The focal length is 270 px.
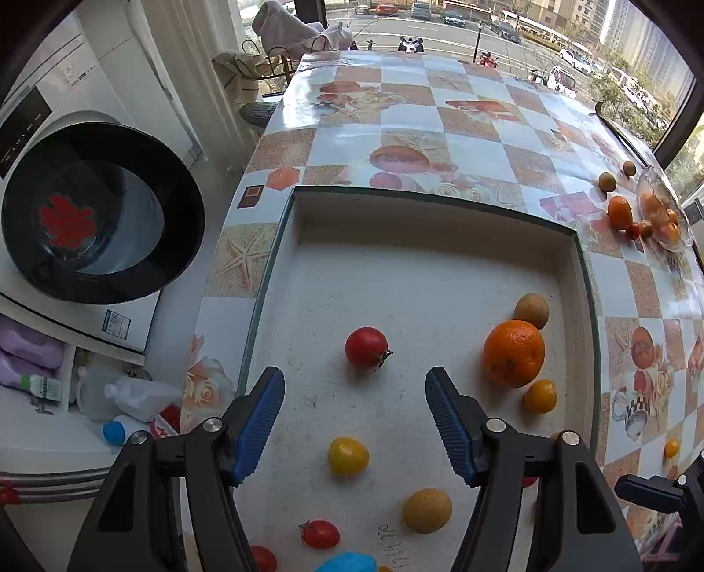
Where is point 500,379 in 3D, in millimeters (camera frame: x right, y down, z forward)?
(80, 43, 129)

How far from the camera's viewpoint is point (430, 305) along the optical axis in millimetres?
167

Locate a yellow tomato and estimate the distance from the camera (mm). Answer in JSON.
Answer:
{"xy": [347, 456], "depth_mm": 122}

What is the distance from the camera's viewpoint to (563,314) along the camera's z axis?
16.0 centimetres

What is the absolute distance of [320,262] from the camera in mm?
182

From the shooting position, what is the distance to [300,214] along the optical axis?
7.07 inches

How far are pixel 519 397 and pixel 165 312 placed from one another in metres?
0.977

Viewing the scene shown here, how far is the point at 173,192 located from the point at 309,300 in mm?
390

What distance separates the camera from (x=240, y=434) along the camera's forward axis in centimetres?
7.1

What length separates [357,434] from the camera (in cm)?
14.2

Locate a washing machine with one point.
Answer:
[100,210]

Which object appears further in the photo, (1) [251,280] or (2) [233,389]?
(1) [251,280]

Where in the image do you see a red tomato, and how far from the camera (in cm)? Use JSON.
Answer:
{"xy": [367, 347], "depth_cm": 14.1}

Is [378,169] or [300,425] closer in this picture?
[300,425]

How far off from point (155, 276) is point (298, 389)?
1.933 feet

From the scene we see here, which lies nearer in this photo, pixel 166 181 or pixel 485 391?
pixel 485 391

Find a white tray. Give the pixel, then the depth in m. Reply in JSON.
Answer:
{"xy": [423, 210], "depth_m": 0.169}

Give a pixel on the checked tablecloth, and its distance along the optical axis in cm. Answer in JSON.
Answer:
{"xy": [439, 114], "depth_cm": 24.5}

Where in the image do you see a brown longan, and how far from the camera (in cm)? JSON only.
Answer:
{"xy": [532, 310], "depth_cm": 14.2}

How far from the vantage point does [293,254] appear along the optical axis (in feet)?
0.596

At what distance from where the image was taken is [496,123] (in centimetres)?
24.1

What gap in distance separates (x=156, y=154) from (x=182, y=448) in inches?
16.76

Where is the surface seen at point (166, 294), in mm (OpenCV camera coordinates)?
(-658, -22, 788)
